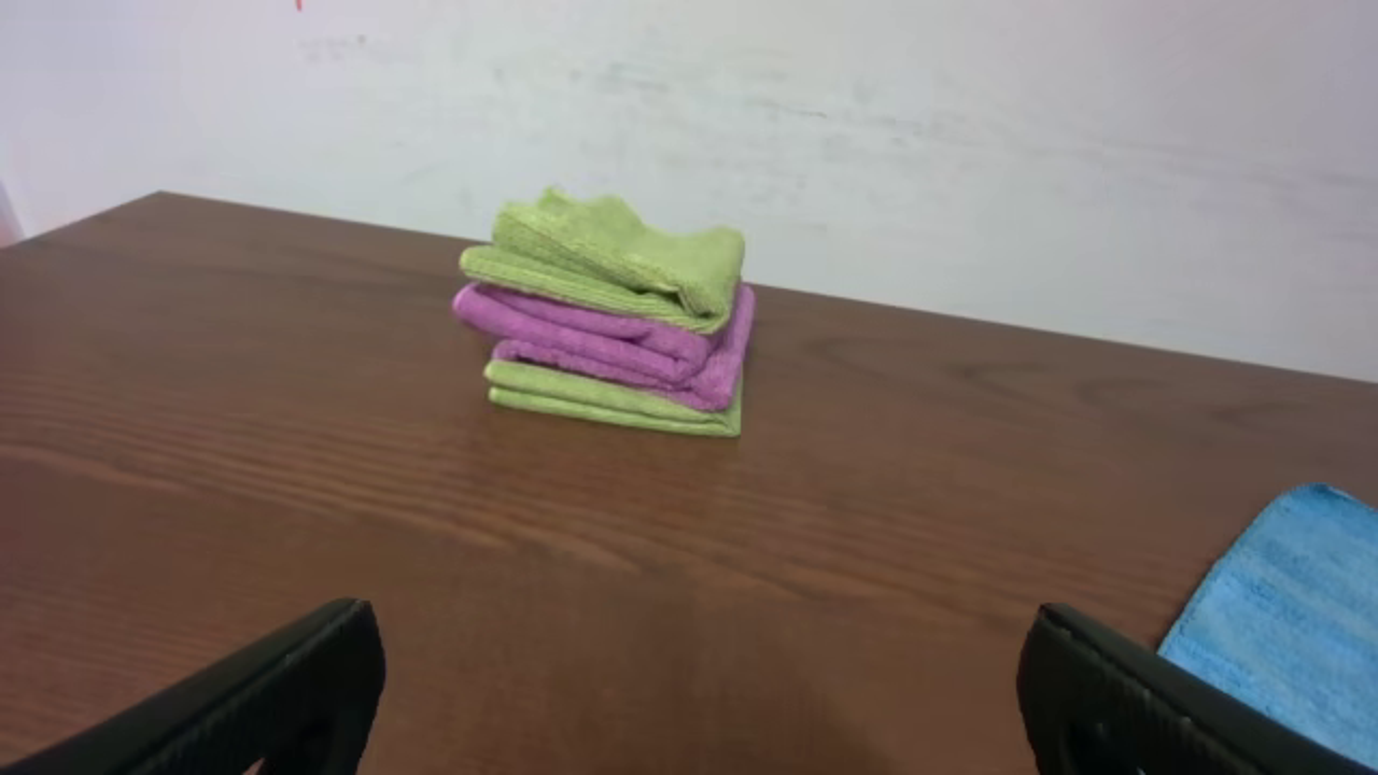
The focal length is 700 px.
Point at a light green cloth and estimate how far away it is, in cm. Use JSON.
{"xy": [575, 255], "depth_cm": 38.9}
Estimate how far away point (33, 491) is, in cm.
32.3
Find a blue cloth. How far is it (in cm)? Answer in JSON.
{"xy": [1275, 631], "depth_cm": 33.8}
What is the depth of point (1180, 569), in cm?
37.0
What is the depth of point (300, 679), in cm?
7.8
